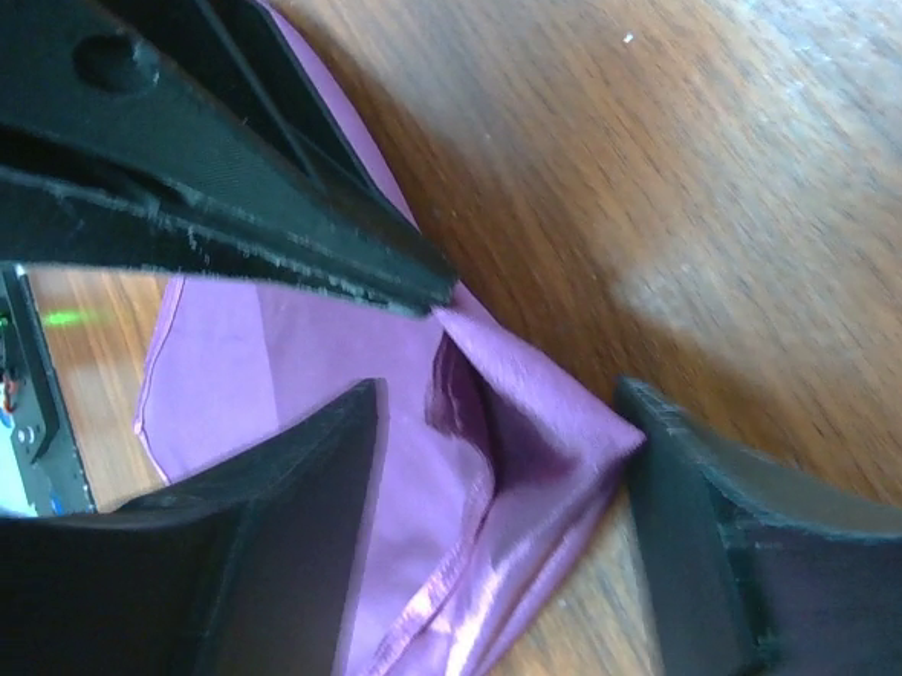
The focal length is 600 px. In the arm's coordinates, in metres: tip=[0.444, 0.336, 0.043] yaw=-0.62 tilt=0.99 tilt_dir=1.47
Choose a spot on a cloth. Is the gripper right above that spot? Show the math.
Cloth: pixel (497, 470)
Where the gripper would land: (552, 377)
Gap right in the picture ≈ -0.012 m
Gap up in the picture ≈ -0.027 m
Picture right, in the arm's axes = (cos(yaw), sin(yaw)) = (cos(-0.62), sin(-0.62)) = (0.814, -0.581)
Picture up, in the arm's axes = (-sin(yaw), cos(yaw)) = (0.581, 0.814)
Move = gap right × picture right + gap up × picture up = -0.012 × (0.814, -0.581) + (-0.027) × (0.581, 0.814) = (-0.025, -0.015) m
Goal = tip + move = (0.444, 0.336) + (-0.025, -0.015) = (0.419, 0.321) m
Distance to move = √((-0.025)² + (-0.015)²) = 0.029 m
Lined up (within 0.02 m)? 0.029 ≥ 0.02, so no
